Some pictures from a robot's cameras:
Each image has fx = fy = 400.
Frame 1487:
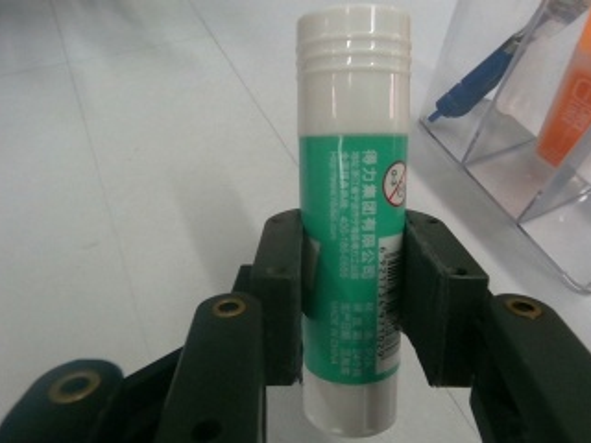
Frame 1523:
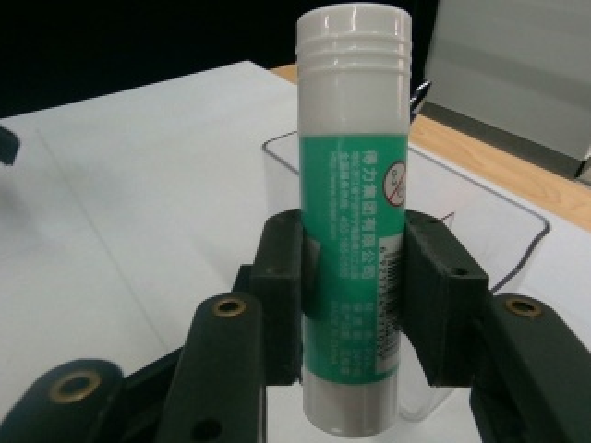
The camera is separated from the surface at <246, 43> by 1.132 m.
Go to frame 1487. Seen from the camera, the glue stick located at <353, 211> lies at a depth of 0.078 m.
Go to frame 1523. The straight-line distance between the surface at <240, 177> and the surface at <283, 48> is 0.995 m.
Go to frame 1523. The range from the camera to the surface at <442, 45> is 1.654 m.
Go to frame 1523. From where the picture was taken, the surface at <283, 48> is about 1.233 m away.
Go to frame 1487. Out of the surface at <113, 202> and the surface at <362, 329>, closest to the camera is the surface at <362, 329>.
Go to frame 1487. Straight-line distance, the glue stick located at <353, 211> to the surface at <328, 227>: 0.006 m.
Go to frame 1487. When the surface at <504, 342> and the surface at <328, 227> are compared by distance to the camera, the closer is the surface at <504, 342>.
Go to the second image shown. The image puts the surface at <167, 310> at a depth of 0.253 m.
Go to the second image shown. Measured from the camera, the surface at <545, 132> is 1.475 m away.
